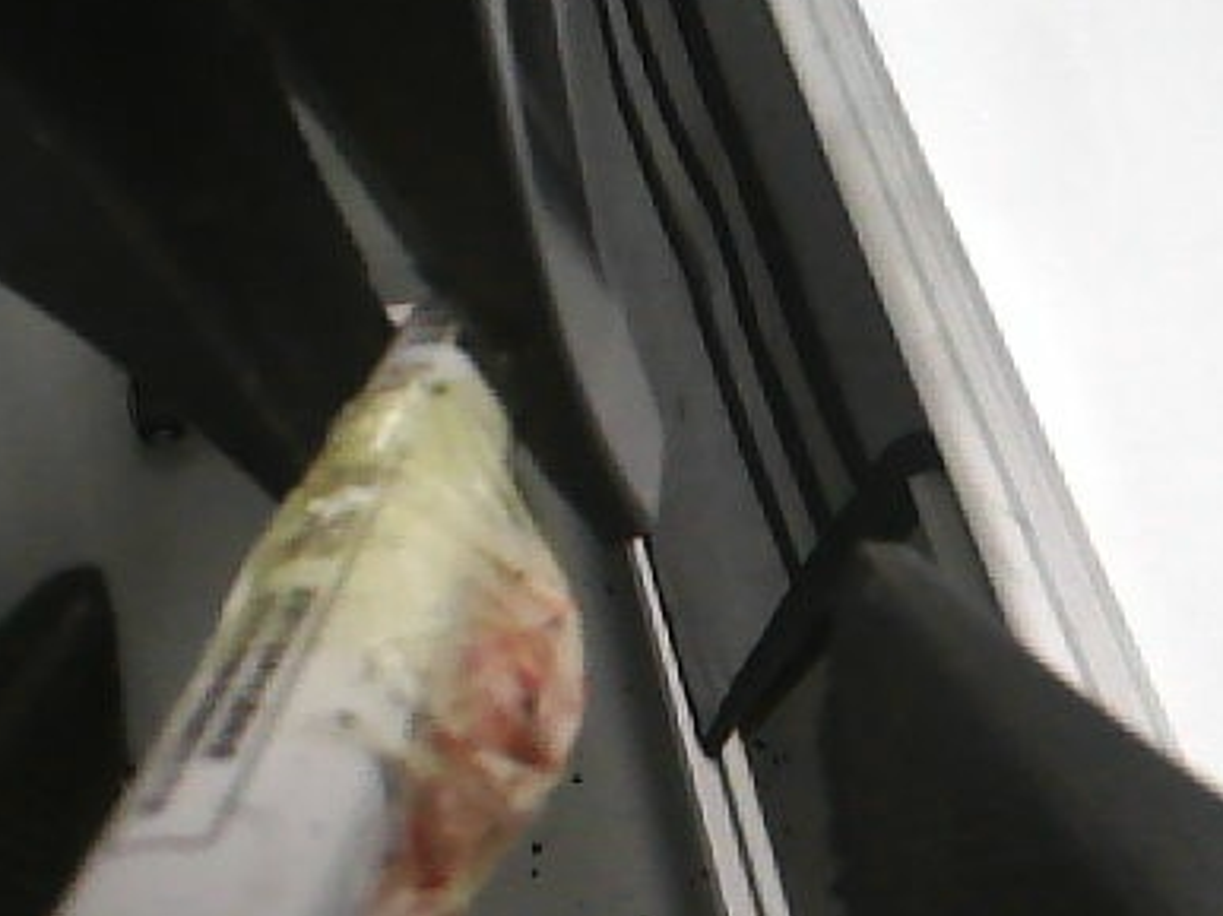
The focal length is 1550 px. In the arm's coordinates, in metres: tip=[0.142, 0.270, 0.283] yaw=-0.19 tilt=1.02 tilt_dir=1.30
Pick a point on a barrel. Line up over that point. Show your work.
Barrel: at (258, 790)
Where the gripper would land: (503, 671)
Gap right in the image ≈ -0.016 m
Gap up in the image ≈ -0.020 m
Image right, in the arm's axes = (cos(yaw), sin(yaw)) = (cos(-0.19), sin(-0.19)) = (0.982, -0.189)
Image up, in the arm's axes = (-sin(yaw), cos(yaw)) = (0.189, 0.982)
Move = gap right * image right + gap up * image up = -0.016 * (0.982, -0.189) + (-0.020) * (0.189, 0.982) = (-0.019, -0.017) m
New position = tip + move = (0.142, 0.270) + (-0.019, -0.017) = (0.123, 0.253) m
Length of the move = sqrt((-0.019)^2 + (-0.017)^2) = 0.025 m
Already lined up (within 0.02 m)? 0.025 >= 0.02, so no
